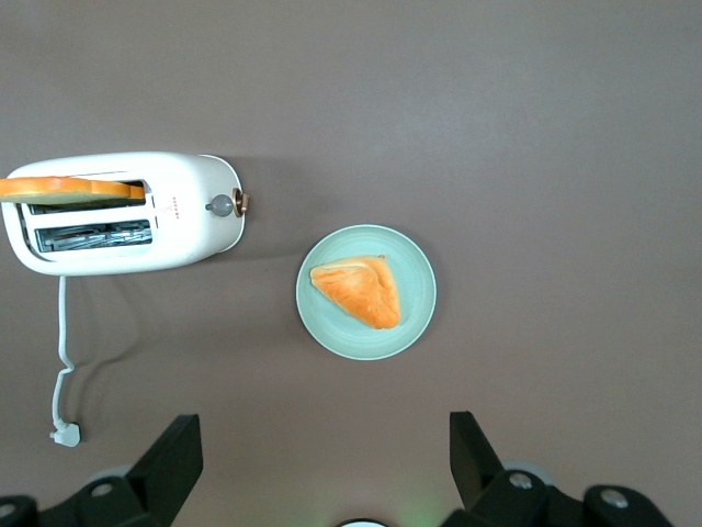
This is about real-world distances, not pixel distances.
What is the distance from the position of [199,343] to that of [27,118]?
39.7 cm

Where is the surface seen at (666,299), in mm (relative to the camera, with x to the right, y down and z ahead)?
(460, 51, 620)

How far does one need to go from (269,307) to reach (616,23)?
0.615m

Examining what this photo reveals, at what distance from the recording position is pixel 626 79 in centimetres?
56.6

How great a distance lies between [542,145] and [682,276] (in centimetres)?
28.8

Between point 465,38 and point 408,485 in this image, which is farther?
point 408,485

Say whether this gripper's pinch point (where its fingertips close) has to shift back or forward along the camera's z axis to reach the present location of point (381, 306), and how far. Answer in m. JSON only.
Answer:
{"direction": "forward", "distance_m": 0.436}

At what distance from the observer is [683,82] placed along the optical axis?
56.6cm

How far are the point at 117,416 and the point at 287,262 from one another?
0.375 meters

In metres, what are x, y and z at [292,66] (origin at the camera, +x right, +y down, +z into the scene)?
(-0.086, -0.268, 0.570)

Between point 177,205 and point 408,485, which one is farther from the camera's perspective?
point 408,485

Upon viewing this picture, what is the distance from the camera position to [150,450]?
0.375ft

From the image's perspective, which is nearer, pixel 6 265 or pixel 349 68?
pixel 349 68

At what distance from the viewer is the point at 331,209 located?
0.604 m

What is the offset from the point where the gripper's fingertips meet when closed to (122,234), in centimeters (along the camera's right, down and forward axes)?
(-26.2, -8.8, 33.4)

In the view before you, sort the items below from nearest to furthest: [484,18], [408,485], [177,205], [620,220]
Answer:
[177,205] < [484,18] < [620,220] < [408,485]

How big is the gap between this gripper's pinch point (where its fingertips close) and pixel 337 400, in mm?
525

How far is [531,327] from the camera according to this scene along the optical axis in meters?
0.630

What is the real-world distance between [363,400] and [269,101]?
0.460 m

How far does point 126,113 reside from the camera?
58.5 cm

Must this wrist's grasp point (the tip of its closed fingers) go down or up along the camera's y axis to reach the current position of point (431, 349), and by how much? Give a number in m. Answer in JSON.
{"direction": "down", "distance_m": 0.075}

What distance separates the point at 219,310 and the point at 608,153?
1.971 feet

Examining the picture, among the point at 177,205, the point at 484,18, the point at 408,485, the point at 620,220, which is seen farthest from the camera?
the point at 408,485

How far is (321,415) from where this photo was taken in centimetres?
66.1

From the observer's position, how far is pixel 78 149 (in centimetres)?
59.4

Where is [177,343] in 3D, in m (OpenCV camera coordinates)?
(-0.273, 0.120, 0.644)

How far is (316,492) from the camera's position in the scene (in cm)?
68.4
